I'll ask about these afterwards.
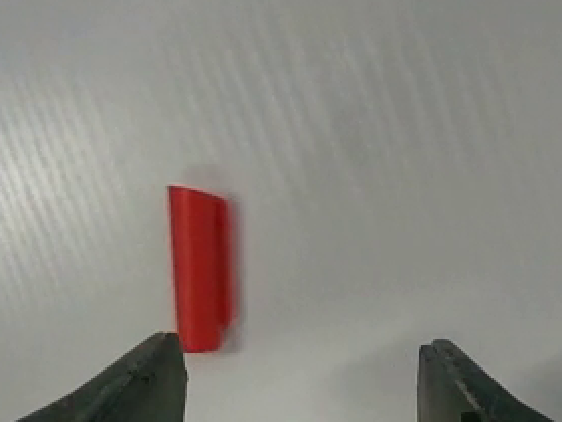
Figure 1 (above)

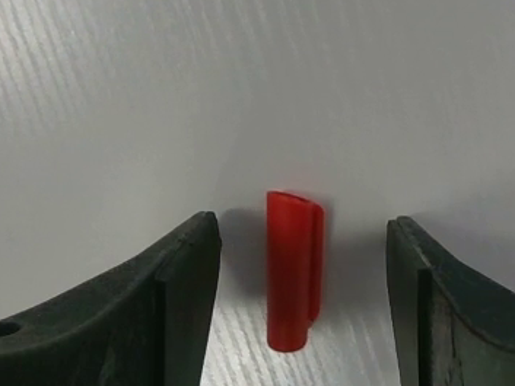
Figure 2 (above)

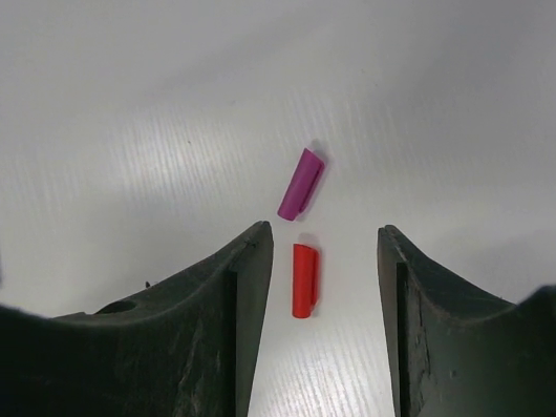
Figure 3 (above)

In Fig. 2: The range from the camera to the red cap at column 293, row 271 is 15 centimeters.
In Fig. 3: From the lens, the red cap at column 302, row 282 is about 23 centimeters away.
